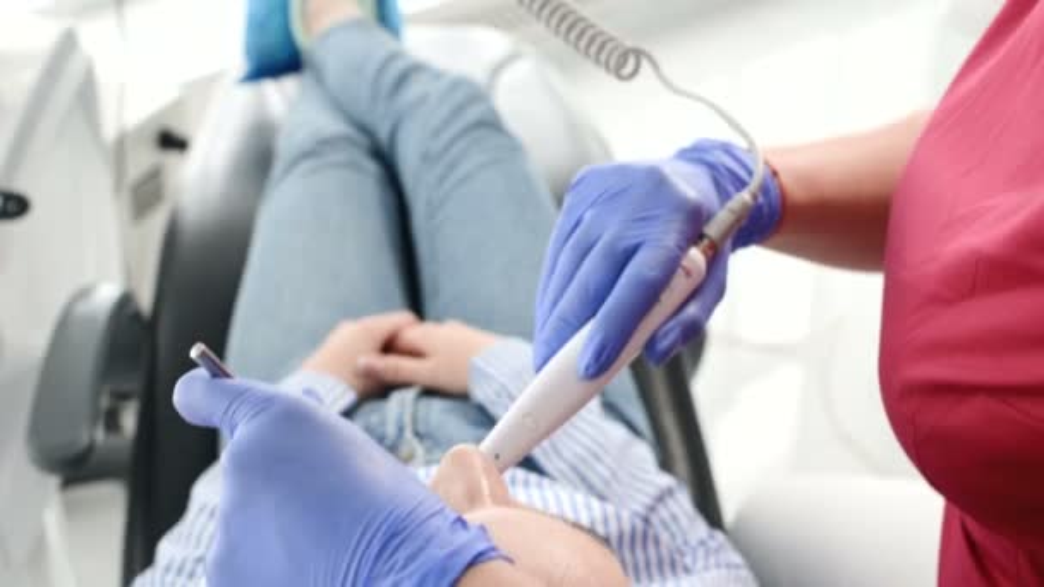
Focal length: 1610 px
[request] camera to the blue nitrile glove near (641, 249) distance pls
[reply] 90.8 cm
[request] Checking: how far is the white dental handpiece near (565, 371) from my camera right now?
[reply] 86.2 cm
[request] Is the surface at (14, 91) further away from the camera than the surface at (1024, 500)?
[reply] yes
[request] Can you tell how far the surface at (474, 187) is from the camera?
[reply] 113.9 cm
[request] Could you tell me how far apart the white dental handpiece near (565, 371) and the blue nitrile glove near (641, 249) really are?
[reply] 9.2 cm
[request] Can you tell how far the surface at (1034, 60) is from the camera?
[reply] 85.2 cm
